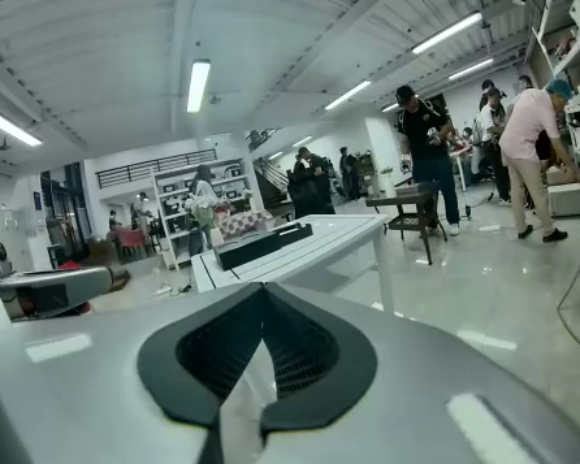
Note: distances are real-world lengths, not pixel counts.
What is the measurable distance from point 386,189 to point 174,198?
3604 millimetres

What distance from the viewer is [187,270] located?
10.759 feet

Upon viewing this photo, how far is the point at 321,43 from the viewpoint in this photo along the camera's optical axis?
1939 mm

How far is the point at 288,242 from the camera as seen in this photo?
32.50 inches

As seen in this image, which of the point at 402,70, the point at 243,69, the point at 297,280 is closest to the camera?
the point at 297,280

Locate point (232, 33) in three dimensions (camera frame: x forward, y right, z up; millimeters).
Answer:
(1459, -617, 2249)

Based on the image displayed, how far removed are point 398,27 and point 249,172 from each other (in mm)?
4074

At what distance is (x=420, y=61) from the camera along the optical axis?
290.6cm

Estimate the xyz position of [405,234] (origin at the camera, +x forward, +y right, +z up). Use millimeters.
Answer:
(2533, 1557, -80)

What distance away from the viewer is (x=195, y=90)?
6.205ft

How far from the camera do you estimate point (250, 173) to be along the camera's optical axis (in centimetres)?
435.3

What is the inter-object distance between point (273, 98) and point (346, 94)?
1512 millimetres

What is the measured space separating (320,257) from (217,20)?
244.8 cm

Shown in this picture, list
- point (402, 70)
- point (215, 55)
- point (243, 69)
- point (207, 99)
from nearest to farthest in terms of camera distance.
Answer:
point (215, 55), point (243, 69), point (207, 99), point (402, 70)

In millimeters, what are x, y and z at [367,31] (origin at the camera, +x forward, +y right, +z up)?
(1899, 1275, 2853)

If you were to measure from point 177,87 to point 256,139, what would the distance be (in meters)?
3.48

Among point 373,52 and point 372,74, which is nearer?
point 373,52

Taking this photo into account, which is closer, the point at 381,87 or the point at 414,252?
the point at 414,252

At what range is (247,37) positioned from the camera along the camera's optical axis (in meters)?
1.60

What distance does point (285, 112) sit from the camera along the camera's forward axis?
4.35 metres

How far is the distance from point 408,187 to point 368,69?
10.718 feet

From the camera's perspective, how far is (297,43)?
6.398 feet

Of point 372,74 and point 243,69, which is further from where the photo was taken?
point 372,74
